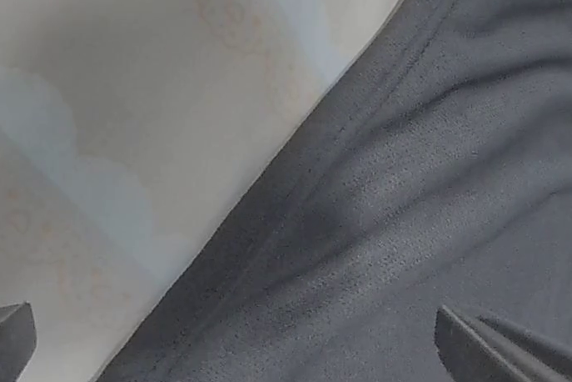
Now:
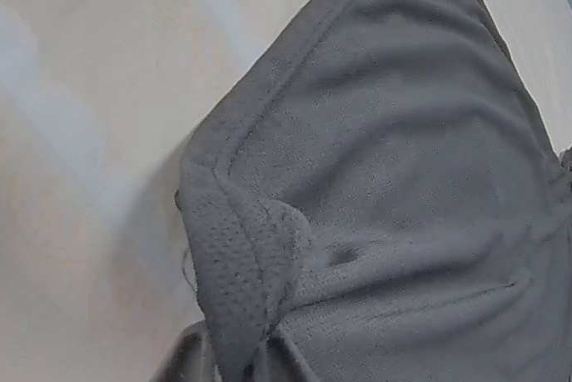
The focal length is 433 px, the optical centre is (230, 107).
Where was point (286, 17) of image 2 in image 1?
[238, 174]
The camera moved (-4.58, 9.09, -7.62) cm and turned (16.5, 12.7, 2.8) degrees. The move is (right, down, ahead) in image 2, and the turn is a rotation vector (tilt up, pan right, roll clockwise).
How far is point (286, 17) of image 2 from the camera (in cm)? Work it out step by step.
Same point in image 1: (238, 174)
Lens distortion: small
With the camera's turn undone = (238, 174) rotated by (-16.5, -12.7, -2.8) degrees = (143, 317)
Disparity in y = 317 - 17 = 300 px
Pixels from centre = 317 - 107 = 210 px
Depth = (focal length * move down - pixels from centre * move ahead) / disparity = (433 * 9.09 - 210 * (-7.62)) / 300 = (3935.97 - (-1600.2)) / 300 = 5536.17 / 300 = 18.5 cm
